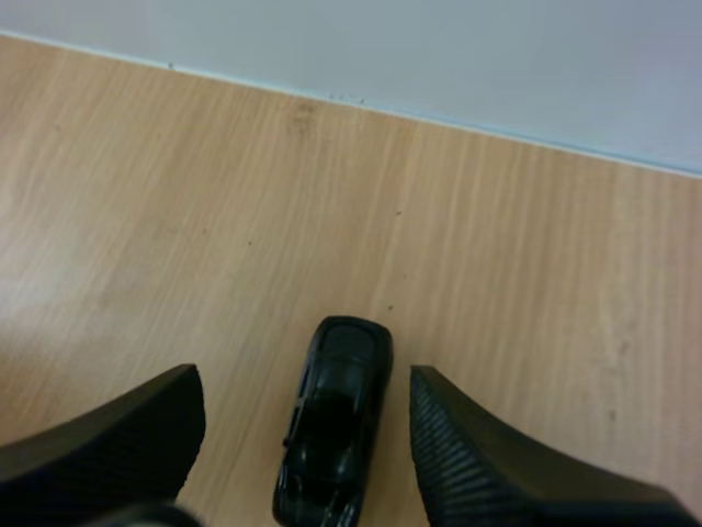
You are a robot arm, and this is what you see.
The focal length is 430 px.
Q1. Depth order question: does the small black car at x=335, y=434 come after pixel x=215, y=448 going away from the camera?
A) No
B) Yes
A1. A

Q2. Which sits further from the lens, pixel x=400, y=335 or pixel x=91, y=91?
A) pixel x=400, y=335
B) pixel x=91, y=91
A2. B

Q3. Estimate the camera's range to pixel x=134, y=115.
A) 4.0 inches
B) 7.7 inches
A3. B

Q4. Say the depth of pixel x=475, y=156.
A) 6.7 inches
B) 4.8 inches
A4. A

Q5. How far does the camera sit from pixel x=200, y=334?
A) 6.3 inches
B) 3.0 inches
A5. A

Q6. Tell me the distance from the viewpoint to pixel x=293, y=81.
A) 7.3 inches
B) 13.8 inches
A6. A

